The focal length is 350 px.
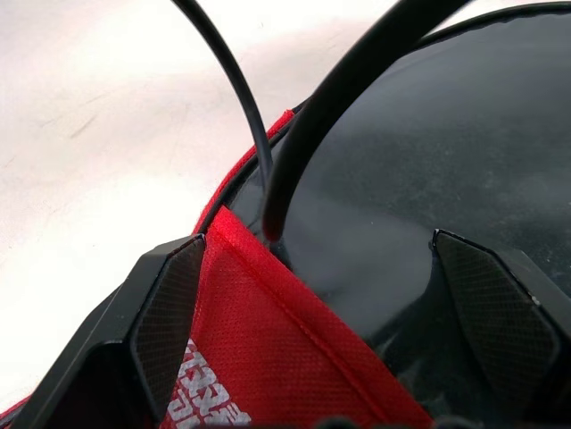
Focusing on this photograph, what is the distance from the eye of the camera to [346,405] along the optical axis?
0.255ft

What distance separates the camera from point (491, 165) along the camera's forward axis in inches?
4.50

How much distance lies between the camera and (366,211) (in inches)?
4.45

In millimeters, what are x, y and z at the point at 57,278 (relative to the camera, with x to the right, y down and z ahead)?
(-99, 28, 152)

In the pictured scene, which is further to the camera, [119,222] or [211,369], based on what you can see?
[119,222]

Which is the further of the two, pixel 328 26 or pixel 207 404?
pixel 328 26

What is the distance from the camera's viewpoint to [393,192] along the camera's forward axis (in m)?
0.115

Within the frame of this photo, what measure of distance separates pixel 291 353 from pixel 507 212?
77 millimetres

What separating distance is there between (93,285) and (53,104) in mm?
164

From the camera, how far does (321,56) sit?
0.204m

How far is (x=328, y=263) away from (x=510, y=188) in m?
0.063

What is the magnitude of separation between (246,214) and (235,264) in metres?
0.018

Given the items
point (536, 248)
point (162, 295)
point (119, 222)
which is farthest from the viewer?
point (119, 222)

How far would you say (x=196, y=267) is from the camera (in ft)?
0.302

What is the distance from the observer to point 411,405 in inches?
2.98

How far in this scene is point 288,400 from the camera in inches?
3.22

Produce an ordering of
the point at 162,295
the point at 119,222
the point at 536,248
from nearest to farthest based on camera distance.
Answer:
1. the point at 162,295
2. the point at 536,248
3. the point at 119,222

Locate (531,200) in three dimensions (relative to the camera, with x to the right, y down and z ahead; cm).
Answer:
(7.6, -0.4, 10.6)

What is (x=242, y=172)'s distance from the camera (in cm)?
12.6

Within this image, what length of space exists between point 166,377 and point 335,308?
0.156 ft

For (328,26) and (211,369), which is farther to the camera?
(328,26)

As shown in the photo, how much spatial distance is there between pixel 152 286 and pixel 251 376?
3.8cm

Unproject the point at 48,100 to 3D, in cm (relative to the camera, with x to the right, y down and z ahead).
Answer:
(-16.6, -8.1, 24.6)
